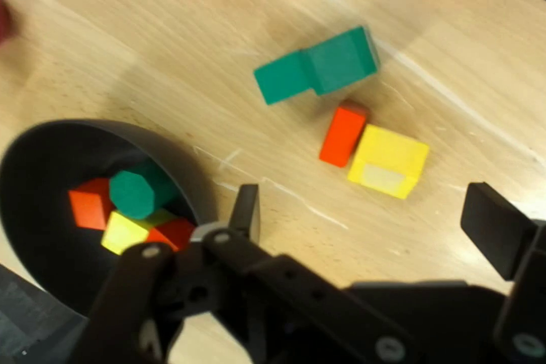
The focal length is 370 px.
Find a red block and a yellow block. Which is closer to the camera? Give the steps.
Red block: at (92, 206), depth ≈ 29.3 cm
Yellow block: at (389, 160), depth ≈ 22.4 cm
Comparison: 22.4 < 29.3
Answer: yellow block
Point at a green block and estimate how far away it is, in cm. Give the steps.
Pixel: (144, 190)
Edges: (126, 169), (155, 210)
Size in the image = √((155 − 126)² + (210 − 169)²) = 50 px
Real size ≈ 3.6 cm
Distance = focal length × real size / size in the image = 370 × 3.6 / 50 = 26.6 cm
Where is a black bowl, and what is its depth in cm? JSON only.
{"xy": [65, 152], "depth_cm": 28.4}
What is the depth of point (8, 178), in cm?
26.9
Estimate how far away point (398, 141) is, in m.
0.225
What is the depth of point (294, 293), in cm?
8.2
